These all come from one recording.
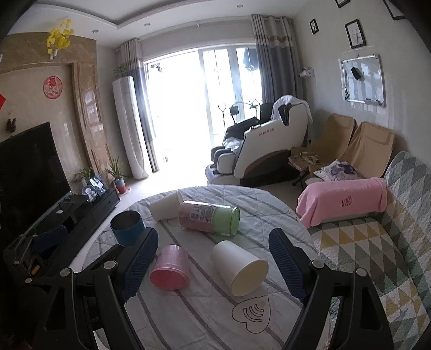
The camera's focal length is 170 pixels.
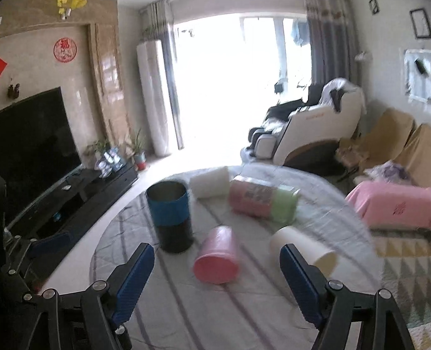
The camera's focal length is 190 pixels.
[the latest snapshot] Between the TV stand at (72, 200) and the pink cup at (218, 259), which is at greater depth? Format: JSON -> {"answer": "TV stand"}
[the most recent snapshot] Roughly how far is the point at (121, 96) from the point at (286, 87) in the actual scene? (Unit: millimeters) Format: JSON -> {"answer_mm": 1995}
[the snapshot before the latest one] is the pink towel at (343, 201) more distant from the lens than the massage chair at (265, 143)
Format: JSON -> {"answer": false}
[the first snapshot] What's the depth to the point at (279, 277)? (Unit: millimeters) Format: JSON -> {"answer_mm": 237}
